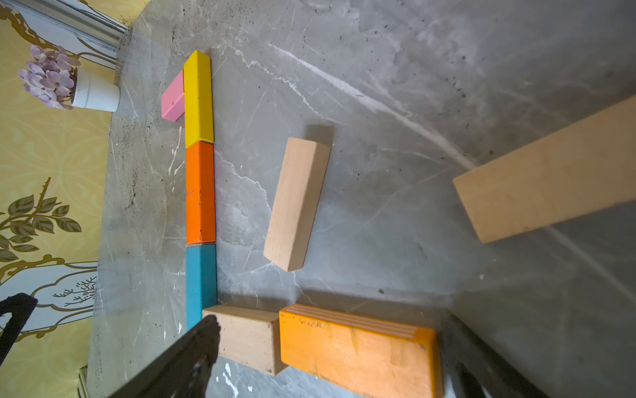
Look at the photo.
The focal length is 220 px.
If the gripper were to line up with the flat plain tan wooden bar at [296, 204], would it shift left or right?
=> left
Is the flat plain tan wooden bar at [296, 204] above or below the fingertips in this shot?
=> above
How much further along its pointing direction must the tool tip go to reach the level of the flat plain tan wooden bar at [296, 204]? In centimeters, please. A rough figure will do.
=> 6
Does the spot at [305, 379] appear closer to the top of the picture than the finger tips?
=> no
